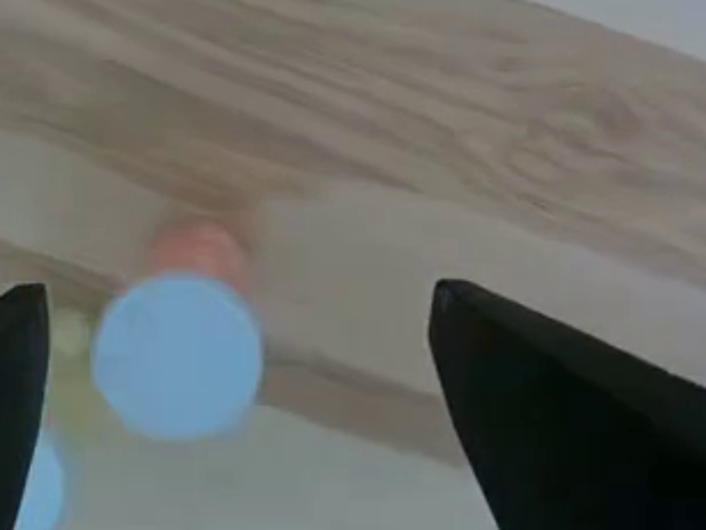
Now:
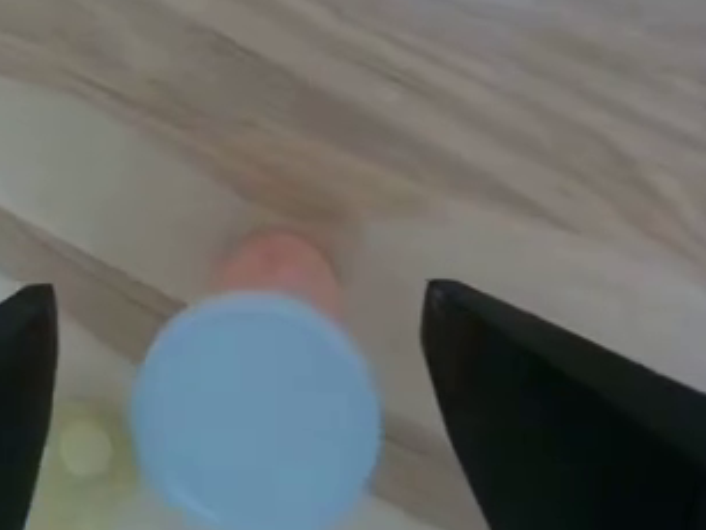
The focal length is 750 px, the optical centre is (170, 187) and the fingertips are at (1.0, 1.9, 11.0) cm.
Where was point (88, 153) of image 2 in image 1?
[35, 174]
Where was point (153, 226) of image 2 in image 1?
[93, 226]
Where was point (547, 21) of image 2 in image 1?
[381, 34]
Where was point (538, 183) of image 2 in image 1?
[386, 157]
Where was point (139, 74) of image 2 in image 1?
[70, 108]
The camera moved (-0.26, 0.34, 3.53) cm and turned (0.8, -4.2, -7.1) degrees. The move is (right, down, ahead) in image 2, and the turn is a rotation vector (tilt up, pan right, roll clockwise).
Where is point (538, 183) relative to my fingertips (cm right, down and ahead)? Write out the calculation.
Same point in image 1: (386, 157)
Lens distortion: small
With the camera's turn undone = (386, 157) rotated by (-0.8, 4.2, 7.1) degrees = (448, 198)
Parallax in x = 448 - 538 = -90 px
Pixels from centre = 448 - 170 = 278 px
Depth = (focal length * move right - pixels from centre * move ahead) / parallax = (750 * (-0.26) - 278 * 3.53) / (-90) = (-195 - 981.34) / (-90) = -1176.34 / (-90) = 13.1 cm
Right of the camera = (x - centre x) * depth / focal length = (538 - 170) * 13.1 / 750 = 6.4 cm
Down from the camera = (y - centre y) * depth / focal length = (183 - 187) * 13.1 / 750 = -0.1 cm
From the fingertips = (right, down, depth) - fingertips = (6.4, -0.1, 13.1) - (1.0, 1.9, 11.0) = (5.4, -2.0, 2.1) cm
Would the fingertips close on that exact spot? no
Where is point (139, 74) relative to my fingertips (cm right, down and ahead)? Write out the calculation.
Same point in image 1: (70, 108)
Lens distortion: small
With the camera's turn undone = (70, 108) rotated by (-0.8, 4.2, 7.1) degrees = (135, 111)
Parallax in y = 111 - 74 = 37 px
Pixels from centre = 111 - 187 = -76 px
Depth = (focal length * move down - pixels from centre * move ahead) / parallax = (750 * 0.34 - (-76) * 3.53) / 37 = (255 - (-268.28)) / 37 = 523.28 / 37 = 14.1 cm
Right of the camera = (x - centre x) * depth / focal length = (139 - 170) * 14.1 / 750 = -0.6 cm
Down from the camera = (y - centre y) * depth / focal length = (74 - 187) * 14.1 / 750 = -2.1 cm
From the fingertips = (right, down, depth) - fingertips = (-0.6, -2.1, 14.1) - (1.0, 1.9, 11.0) = (-1.6, -4.0, 3.1) cm
Would the fingertips close on that exact spot? no
